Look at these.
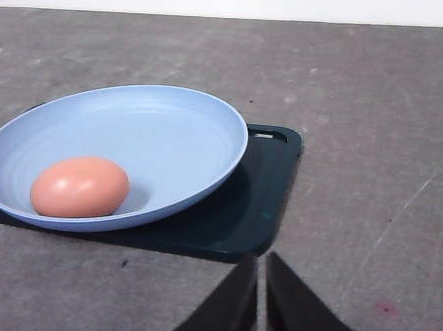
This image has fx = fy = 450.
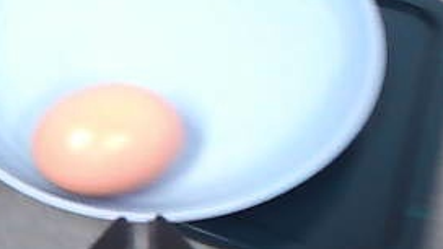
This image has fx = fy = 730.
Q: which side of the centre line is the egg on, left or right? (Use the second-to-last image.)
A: left
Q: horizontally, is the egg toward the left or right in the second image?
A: left
